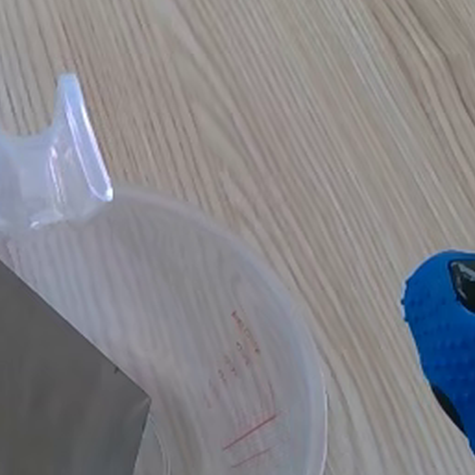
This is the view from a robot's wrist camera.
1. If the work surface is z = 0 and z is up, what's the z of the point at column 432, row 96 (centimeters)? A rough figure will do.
0
